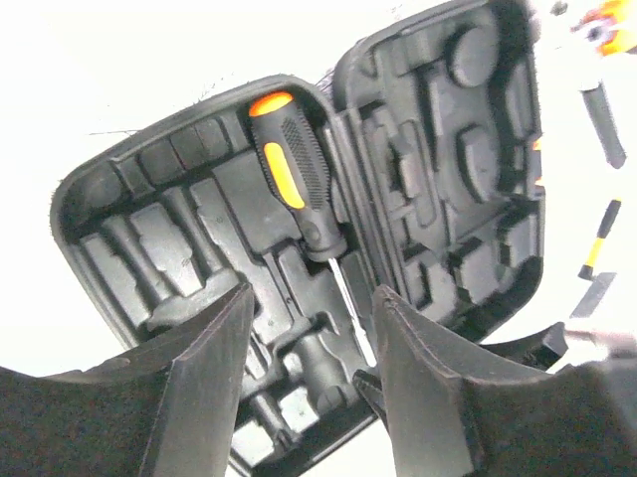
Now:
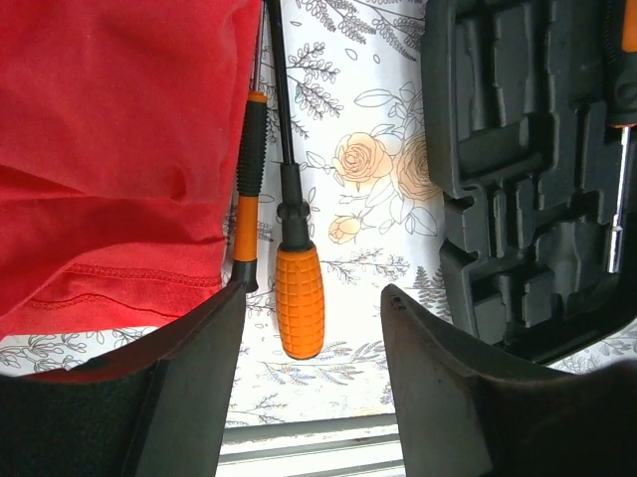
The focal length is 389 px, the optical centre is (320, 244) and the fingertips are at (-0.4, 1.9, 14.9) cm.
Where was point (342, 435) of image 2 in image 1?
out of view
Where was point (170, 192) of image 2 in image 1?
out of view
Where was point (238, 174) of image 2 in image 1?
out of view
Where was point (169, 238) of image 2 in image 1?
out of view
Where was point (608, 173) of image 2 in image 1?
[325, 297]
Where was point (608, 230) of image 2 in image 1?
[353, 332]
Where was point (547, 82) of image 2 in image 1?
[221, 250]
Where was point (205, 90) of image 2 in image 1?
out of view
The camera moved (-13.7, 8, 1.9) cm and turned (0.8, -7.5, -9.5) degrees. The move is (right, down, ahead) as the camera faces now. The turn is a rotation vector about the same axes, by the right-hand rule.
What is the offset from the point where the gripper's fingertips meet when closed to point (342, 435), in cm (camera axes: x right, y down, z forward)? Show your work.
Same point in image 1: out of view, so can't triangulate
Estimated depth ≈ 27.9 cm
Right of the camera ≈ 1.6 cm
Down from the camera ≈ 13.9 cm
Offset = (right, down, depth) − fingertips = (1.6, 13.9, 27.9) − (-0.4, 1.9, 14.9) = (2.0, 12.0, 13.0) cm
Between the fingers? no
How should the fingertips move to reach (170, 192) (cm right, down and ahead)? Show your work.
Same point in image 1: out of view, so can't triangulate
Estimated depth ≈ 13.4 cm
Right of the camera = (x − centre x) × depth ÷ focal length = (170 − 320) × 13.4 ÷ 389 = -5.2 cm
Down from the camera = (y − centre y) × depth ÷ focal length = (192 − 244) × 13.4 ÷ 389 = -1.8 cm
Offset = (right, down, depth) − fingertips = (-5.2, -1.8, 13.4) − (-0.4, 1.9, 14.9) = (-4.8, -3.7, -1.5) cm
Between the fingers? no
